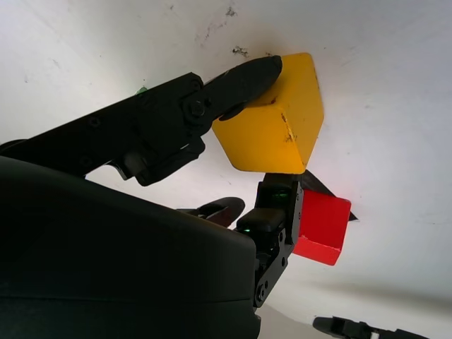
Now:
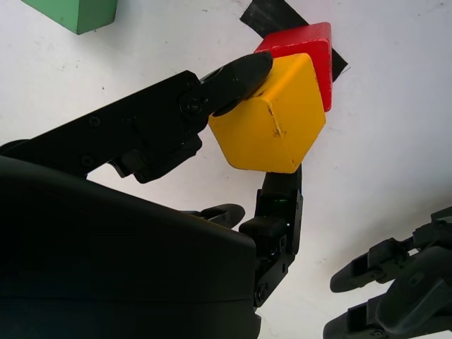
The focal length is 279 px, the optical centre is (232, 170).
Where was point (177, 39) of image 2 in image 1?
[225, 165]
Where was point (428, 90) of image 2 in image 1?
[414, 248]
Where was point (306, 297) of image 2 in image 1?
[296, 287]
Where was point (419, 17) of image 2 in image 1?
[419, 221]
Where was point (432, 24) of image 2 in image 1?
[427, 227]
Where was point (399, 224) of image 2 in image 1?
[373, 284]
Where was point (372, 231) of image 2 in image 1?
[353, 280]
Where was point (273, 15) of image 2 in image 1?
[309, 183]
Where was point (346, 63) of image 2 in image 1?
[358, 219]
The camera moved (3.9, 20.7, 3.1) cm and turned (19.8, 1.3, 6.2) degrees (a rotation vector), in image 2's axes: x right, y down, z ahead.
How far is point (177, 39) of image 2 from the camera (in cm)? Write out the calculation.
In image 1: (225, 165)
Lens distortion: small
Corrected for the turn = (225, 165) rotated by (-19.8, -1.3, -6.2) degrees = (223, 266)
Disparity in y = 266 - 39 = 227 px
Pixels from centre = 266 - 170 = 96 px
Depth = (focal length * move down - pixels from centre * move ahead) / disparity = (279 * 20.7 - 96 * 3.1) / 227 = (5775.3 - 297.6) / 227 = 5477.7 / 227 = 24.1 cm
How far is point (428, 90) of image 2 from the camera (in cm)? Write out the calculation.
In image 1: (414, 248)
Lens distortion: small
Corrected for the turn = (414, 248) rotated by (-19.8, -1.3, -6.2) degrees = (448, 341)
Disparity in y = 341 - 90 = 251 px
Pixels from centre = 341 - 170 = 171 px
Depth = (focal length * move down - pixels from centre * move ahead) / disparity = (279 * 20.7 - 171 * 3.1) / 251 = (5775.3 - 530.1) / 251 = 5245.2 / 251 = 20.9 cm
